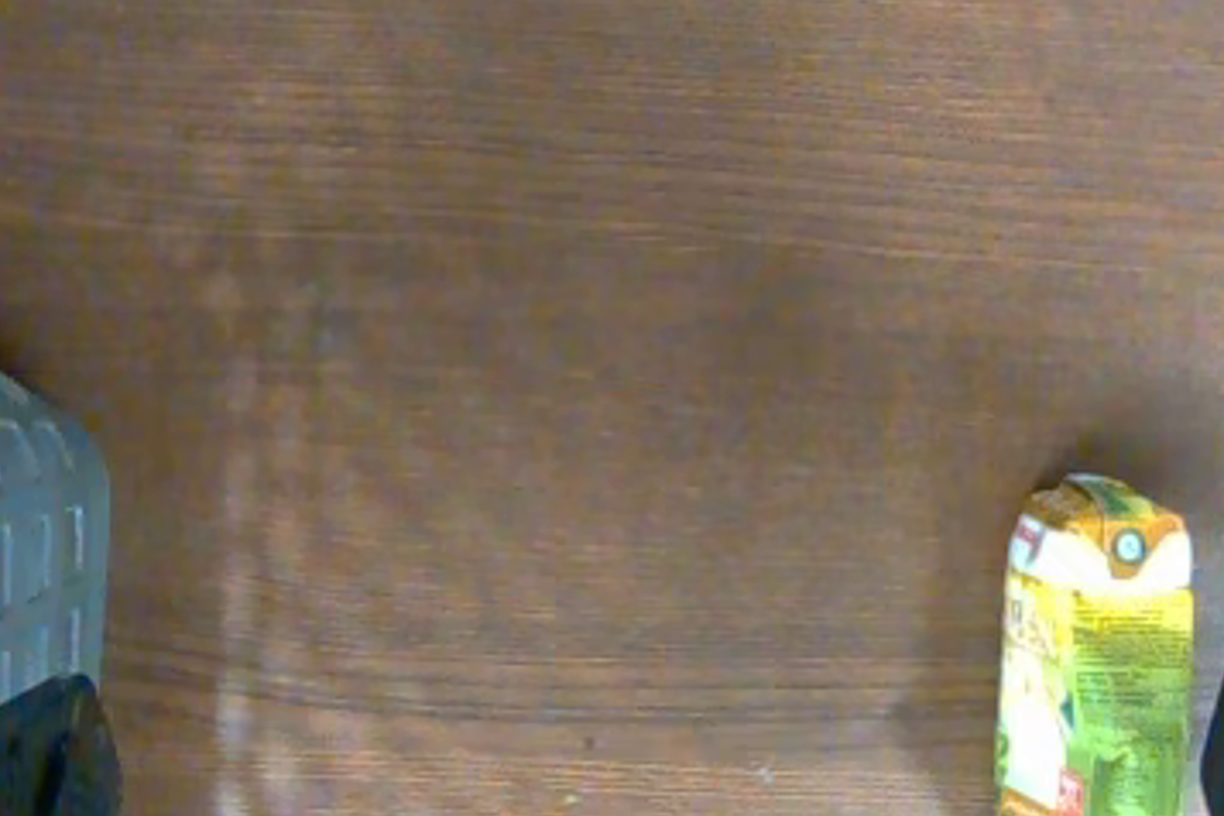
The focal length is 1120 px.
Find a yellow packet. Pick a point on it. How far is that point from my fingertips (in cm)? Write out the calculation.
Where the fingertips would meet: at (659, 732), depth ~ 9.5 cm
Yellow packet: at (1095, 656), depth ~ 33.2 cm
Ahead = object depth - fingertip depth = 33.2 - 9.5 = 23.7 cm
Right of the fingertips ~ 12.8 cm
Down from the fingertips ~ 6.1 cm
Distance = sqrt(ahead**2 + right**2 + down**2) = sqrt(23.7**2 + 12.8**2 + 6.1**2) = 27.6 cm
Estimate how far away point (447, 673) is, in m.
0.383
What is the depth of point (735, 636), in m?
0.384
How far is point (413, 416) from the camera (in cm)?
38.6
